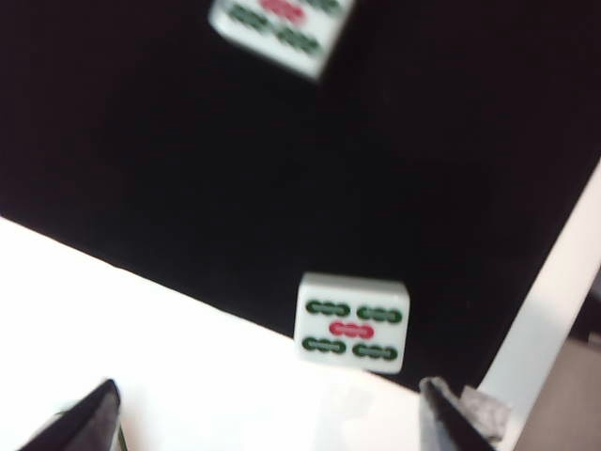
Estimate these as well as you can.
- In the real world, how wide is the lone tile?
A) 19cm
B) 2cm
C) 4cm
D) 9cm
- C
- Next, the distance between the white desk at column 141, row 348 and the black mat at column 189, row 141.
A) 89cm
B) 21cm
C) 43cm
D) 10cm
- D
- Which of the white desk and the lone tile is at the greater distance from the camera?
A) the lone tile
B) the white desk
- B
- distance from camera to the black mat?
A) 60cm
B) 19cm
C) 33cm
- B
